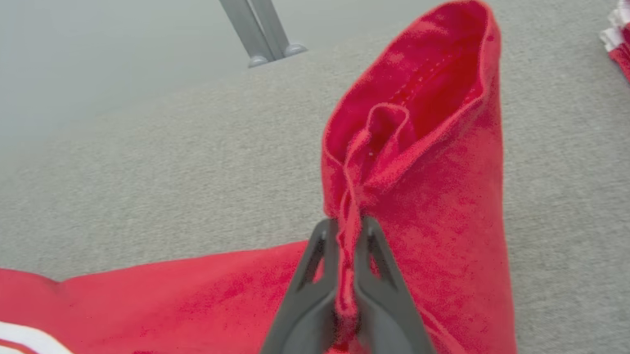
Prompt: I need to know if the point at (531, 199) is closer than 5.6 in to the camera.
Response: No

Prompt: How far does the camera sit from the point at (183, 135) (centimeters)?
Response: 34.9 cm

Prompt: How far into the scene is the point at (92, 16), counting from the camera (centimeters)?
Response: 66.4 cm

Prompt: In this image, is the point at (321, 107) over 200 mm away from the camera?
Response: Yes

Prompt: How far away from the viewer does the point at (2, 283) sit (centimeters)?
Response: 25.4 cm

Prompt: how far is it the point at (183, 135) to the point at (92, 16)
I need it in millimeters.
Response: 457 mm

